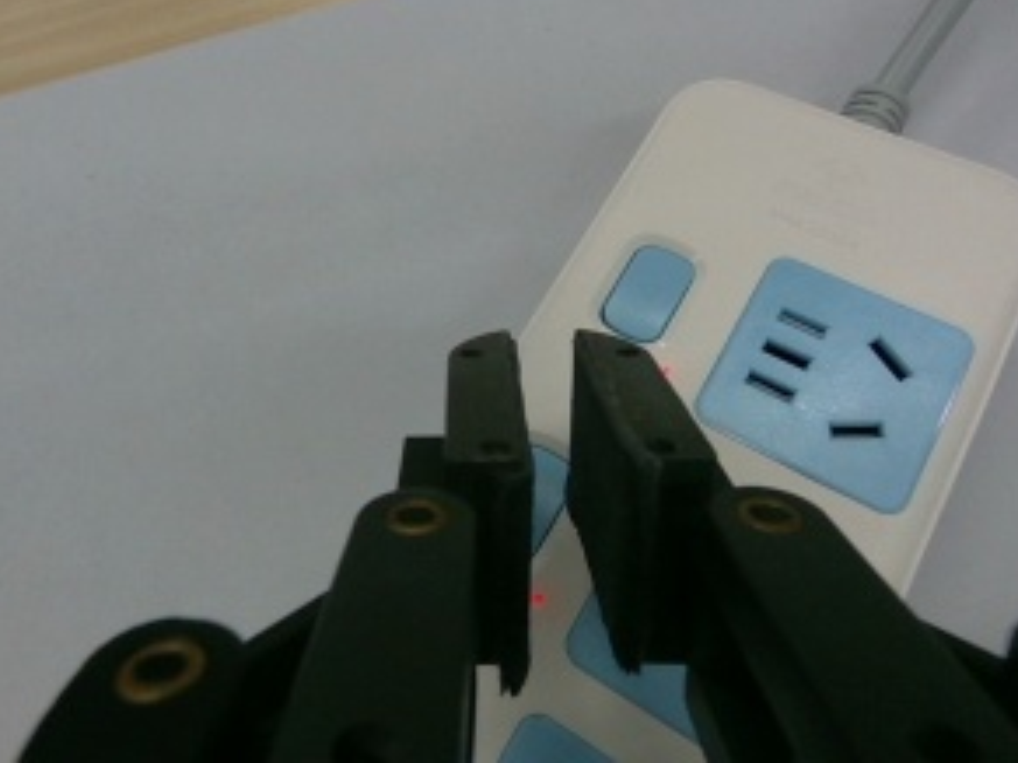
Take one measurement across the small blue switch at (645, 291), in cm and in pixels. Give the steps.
Real span ≈ 1.1 cm
Opposite edges: (621, 278), (676, 309)
Span in pixels = √((676 − 621)² + (309 − 278)²) = 63 px
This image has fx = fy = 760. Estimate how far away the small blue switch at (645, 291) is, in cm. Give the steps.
Distance = focal length × real span / span in pixels = 760 × 1.1 / 63 = 13.3 cm
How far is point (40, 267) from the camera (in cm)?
18.9
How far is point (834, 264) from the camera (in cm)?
12.8
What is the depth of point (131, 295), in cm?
18.2
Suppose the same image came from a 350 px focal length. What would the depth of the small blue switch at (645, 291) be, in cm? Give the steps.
Distance = focal length × real span / span in pixels = 350 × 1.1 / 63 = 6.1 cm
